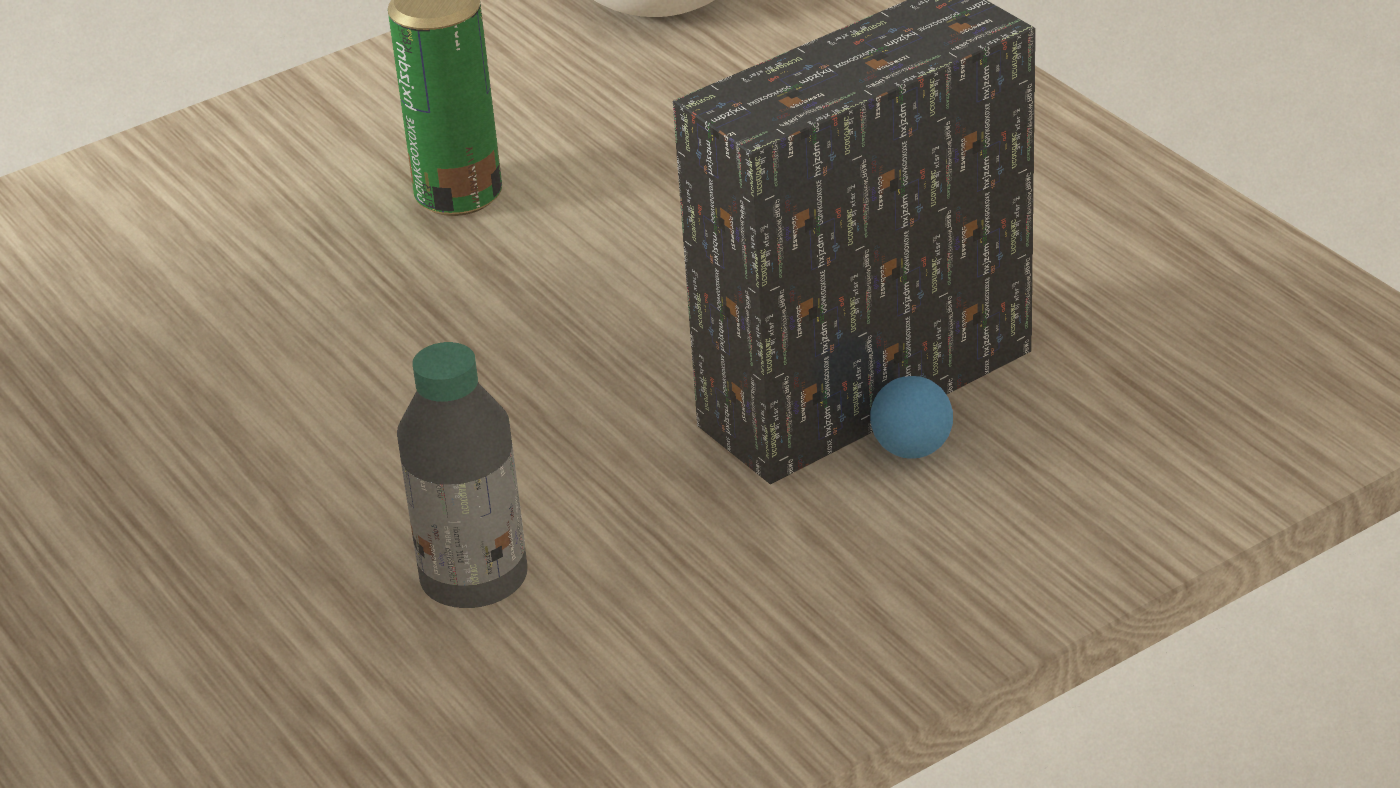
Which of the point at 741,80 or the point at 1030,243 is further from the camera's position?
the point at 1030,243

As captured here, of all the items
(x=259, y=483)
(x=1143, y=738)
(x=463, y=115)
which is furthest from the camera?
(x=1143, y=738)

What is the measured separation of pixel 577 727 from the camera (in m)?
1.361

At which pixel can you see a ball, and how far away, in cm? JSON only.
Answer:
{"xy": [911, 417], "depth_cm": 147.9}

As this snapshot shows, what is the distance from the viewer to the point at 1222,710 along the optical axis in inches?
93.95

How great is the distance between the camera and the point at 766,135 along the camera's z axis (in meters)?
1.385

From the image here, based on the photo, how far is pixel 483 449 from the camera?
4.533ft

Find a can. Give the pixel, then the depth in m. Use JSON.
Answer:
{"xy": [446, 104], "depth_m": 1.664}

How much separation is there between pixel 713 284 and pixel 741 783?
26.9cm

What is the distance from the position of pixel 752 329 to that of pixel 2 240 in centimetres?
52.6

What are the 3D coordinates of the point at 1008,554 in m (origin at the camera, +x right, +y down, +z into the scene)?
(0.154, 0.080, 1.442)

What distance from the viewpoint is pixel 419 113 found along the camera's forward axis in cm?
167.2

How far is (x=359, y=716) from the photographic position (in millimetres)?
1376

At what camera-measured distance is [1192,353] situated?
5.134 ft

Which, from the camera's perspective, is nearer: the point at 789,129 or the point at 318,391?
the point at 789,129

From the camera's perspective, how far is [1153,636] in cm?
142.1

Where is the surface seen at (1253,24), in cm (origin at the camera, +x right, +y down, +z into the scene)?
(62.3, -41.6, 325.9)

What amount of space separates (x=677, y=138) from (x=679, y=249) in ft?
0.817

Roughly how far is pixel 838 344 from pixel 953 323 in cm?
7.9
